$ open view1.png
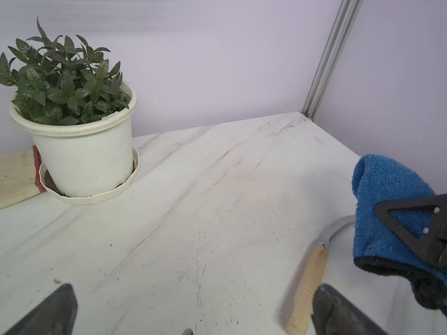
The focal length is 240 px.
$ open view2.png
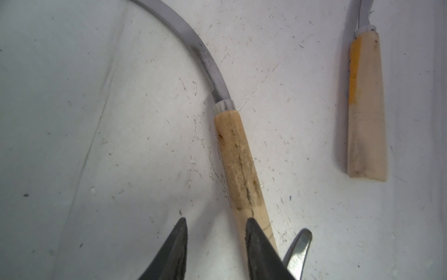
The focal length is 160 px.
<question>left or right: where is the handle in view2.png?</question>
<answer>right</answer>
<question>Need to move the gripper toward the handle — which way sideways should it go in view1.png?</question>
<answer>right</answer>
